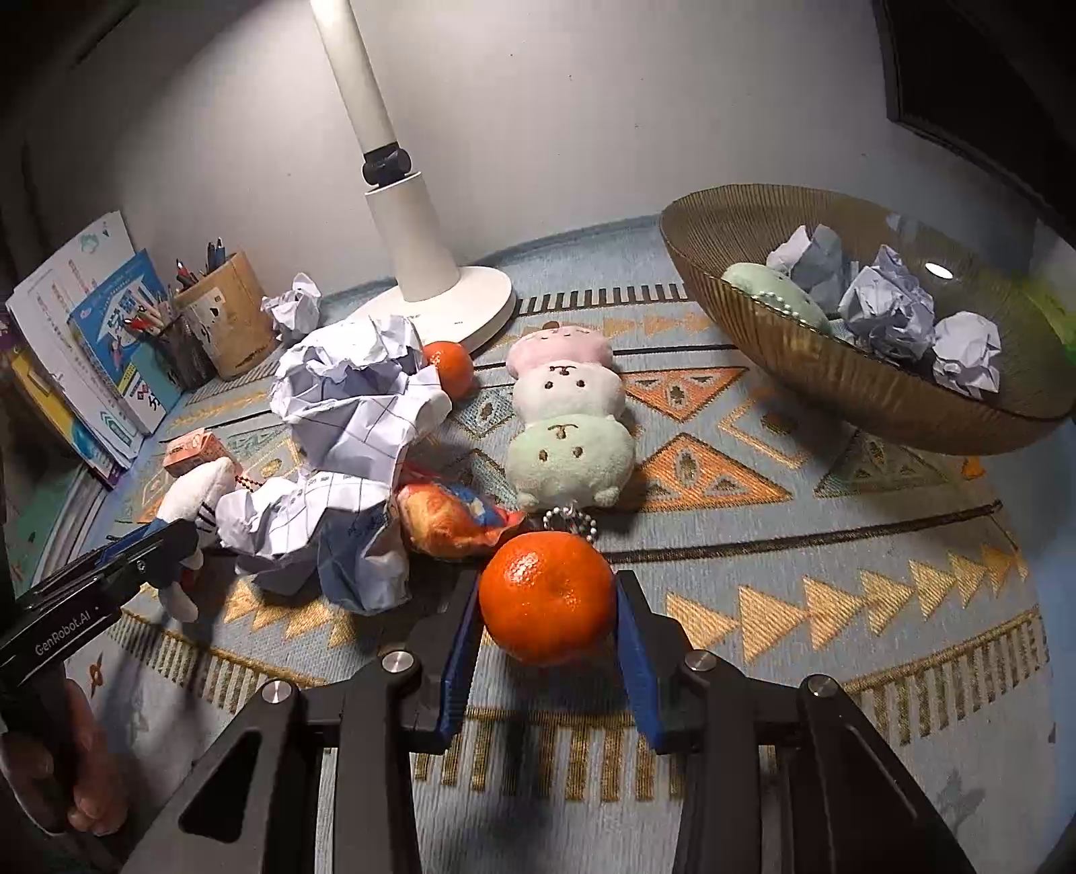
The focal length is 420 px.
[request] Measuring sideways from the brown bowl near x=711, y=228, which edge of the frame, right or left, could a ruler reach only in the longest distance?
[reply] Left
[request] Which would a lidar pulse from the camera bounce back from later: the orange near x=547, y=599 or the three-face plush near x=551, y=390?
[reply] The three-face plush
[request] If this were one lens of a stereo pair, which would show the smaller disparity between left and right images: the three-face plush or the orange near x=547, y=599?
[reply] The three-face plush
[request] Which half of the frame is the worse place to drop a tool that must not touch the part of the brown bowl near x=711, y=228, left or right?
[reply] Right
